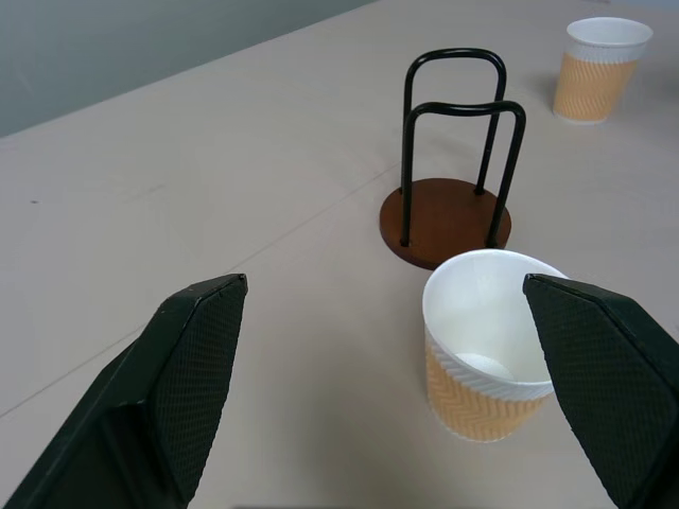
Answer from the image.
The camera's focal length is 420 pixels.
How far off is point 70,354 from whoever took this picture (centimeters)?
30 cm.
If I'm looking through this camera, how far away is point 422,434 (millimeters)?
234 mm.
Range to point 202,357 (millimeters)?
75 mm.
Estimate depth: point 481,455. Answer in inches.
9 in.
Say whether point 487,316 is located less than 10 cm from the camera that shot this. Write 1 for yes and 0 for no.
0
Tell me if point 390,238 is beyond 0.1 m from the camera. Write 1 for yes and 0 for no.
1
